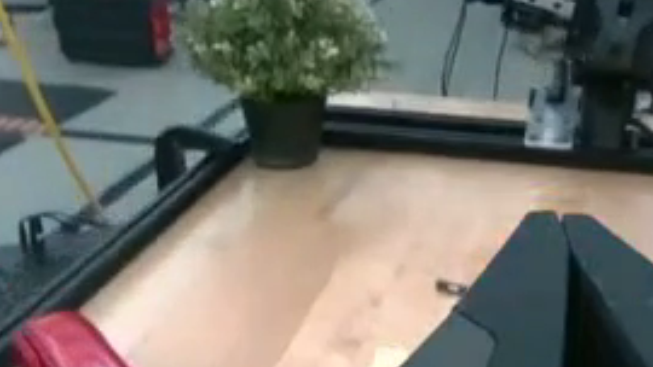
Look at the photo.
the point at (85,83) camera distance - 3.7 m
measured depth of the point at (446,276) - 0.6 m
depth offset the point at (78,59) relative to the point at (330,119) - 3.1 m
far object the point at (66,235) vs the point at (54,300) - the point at (66,235)
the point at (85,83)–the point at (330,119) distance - 3.0 m
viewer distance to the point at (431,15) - 4.0 m
